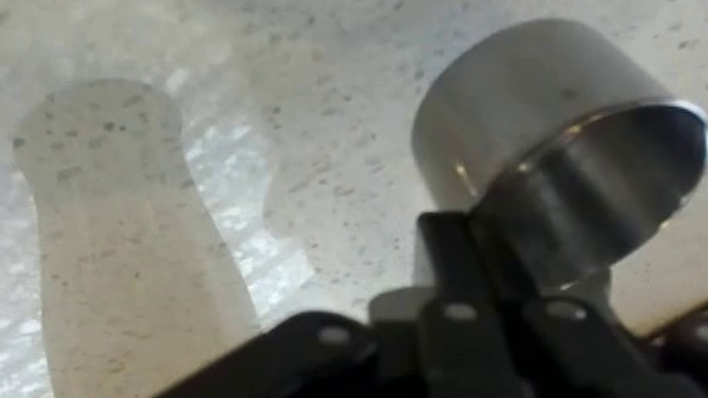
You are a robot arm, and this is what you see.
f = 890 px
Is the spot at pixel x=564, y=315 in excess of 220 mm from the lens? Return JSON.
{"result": false}
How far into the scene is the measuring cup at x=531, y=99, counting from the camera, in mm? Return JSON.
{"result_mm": 159}
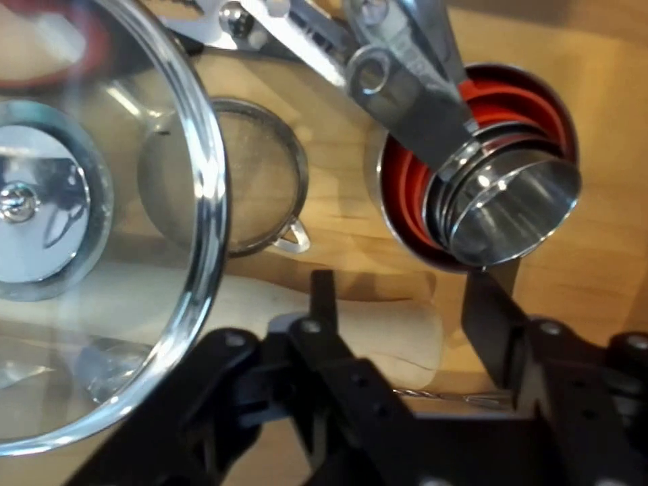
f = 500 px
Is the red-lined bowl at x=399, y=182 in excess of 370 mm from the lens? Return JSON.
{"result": false}
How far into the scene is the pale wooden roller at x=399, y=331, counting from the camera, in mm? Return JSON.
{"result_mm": 233}
